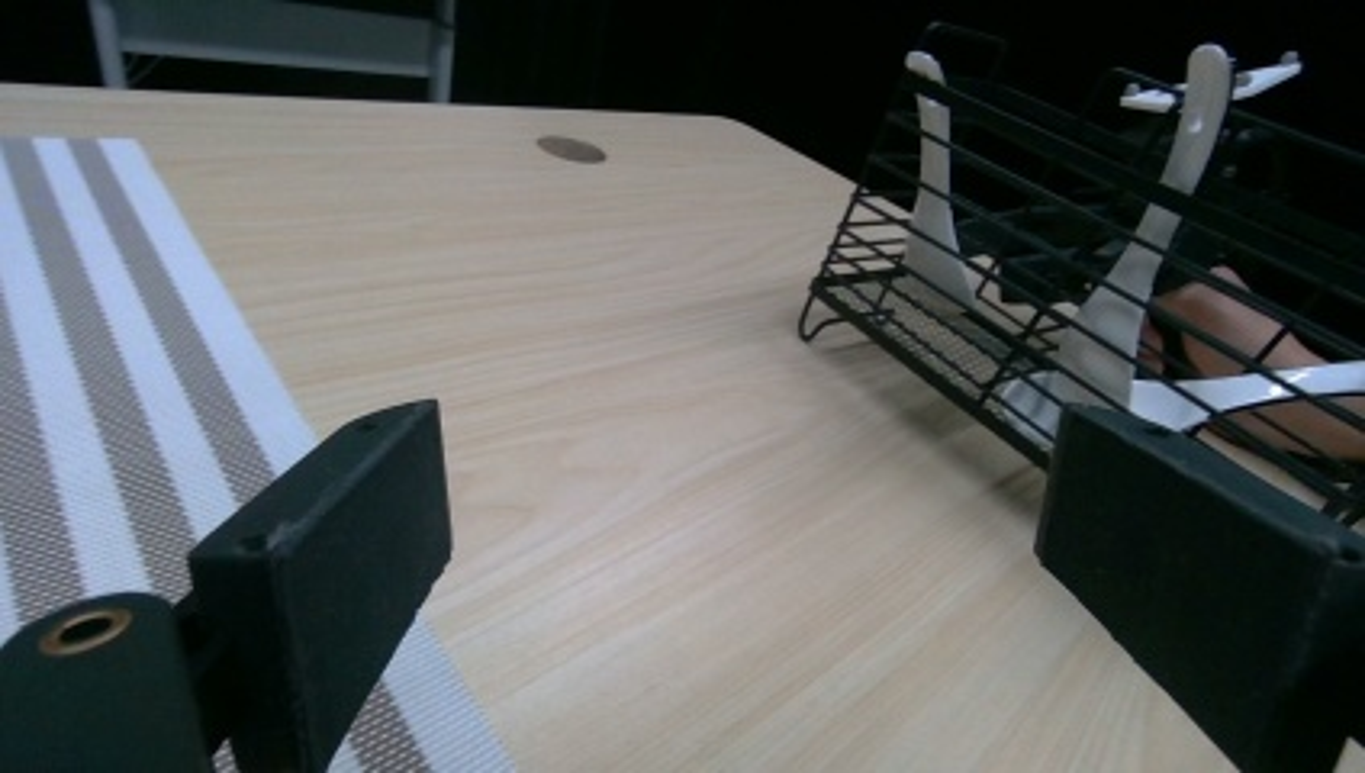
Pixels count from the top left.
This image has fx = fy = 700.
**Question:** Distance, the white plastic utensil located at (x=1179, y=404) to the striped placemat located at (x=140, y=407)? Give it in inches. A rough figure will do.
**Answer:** 13 inches

